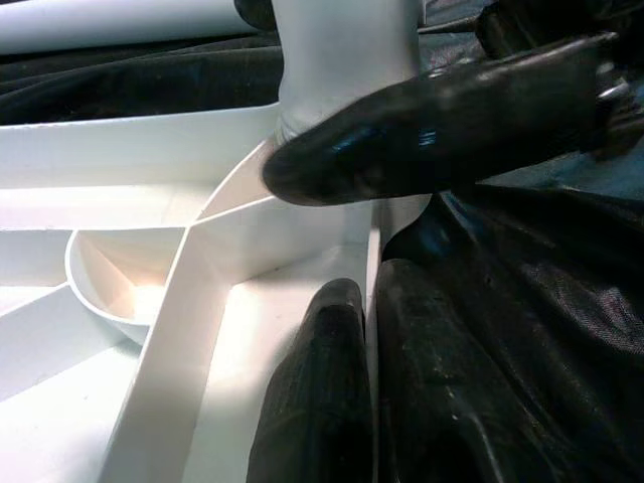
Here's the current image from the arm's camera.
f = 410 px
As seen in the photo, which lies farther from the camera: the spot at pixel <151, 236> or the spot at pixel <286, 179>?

The spot at pixel <151, 236>

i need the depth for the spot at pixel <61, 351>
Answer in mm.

136 mm

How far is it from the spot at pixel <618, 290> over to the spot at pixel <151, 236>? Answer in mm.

140 mm

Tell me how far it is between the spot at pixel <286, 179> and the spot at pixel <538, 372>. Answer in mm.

80 mm

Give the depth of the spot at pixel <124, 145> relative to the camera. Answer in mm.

188 mm

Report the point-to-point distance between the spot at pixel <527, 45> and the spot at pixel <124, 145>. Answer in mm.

169 mm

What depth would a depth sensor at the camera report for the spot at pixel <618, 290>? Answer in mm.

109 mm

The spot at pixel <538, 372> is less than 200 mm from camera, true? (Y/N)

Y

